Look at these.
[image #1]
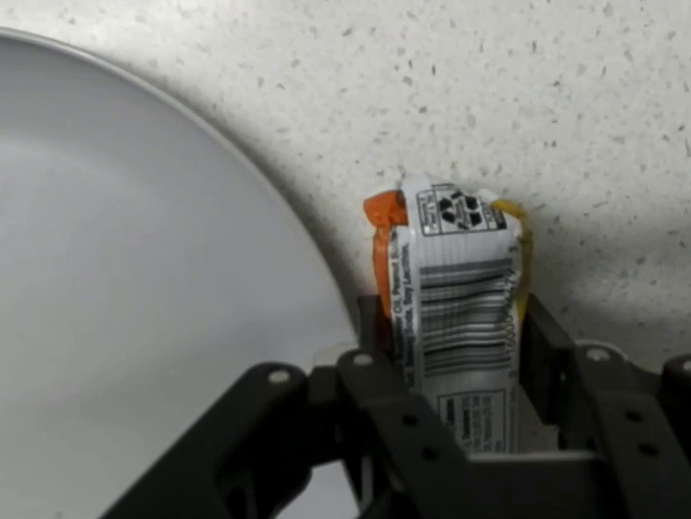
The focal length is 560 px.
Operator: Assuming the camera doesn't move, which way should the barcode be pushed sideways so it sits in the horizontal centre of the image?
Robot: left
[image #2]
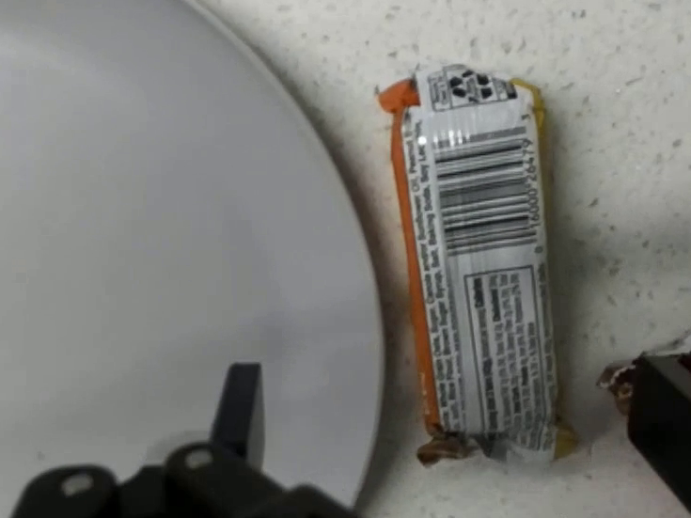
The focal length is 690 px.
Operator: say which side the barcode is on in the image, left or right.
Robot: right
